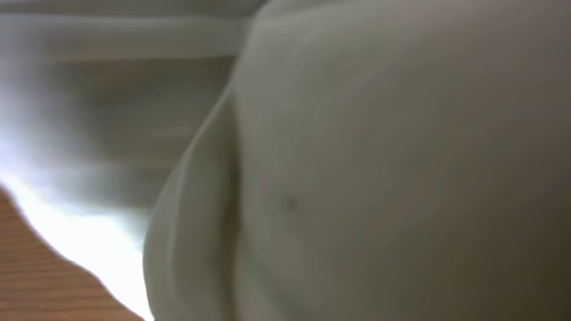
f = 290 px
Q: How far does the camera sit from pixel (52, 270)? Measure in cm. Round it. Tell me briefly.
A: The estimated depth of pixel (52, 270) from the camera is 14 cm.
Q: pixel (244, 251) vs pixel (28, 226), which is further away
Tell me briefly.
A: Of the two, pixel (244, 251) and pixel (28, 226), the farther is pixel (28, 226).
Q: How much distance separates the camera from pixel (71, 276)? Measure in cm. Round it. Tell me briefly.
A: Along the camera's viewing axis, pixel (71, 276) is 15 cm out.
Q: Measure how much further back pixel (42, 239) is relative to pixel (351, 257). Measure in cm. Round it. Tell me briefly.
A: Behind pixel (351, 257), at a greater camera distance, sits pixel (42, 239), by 6 cm.
Q: Measure the straight-line distance from pixel (52, 270) to pixel (244, 251). Measure in cm. Round it. Tell me briefly.
A: Taking depth into account, pixel (52, 270) and pixel (244, 251) are 12 cm apart.
Q: Next, the distance between pixel (71, 276) and pixel (20, 308). Measure in cm. Round it. Tell me briefly.
A: As the crow flies, pixel (71, 276) to pixel (20, 308) is 4 cm.
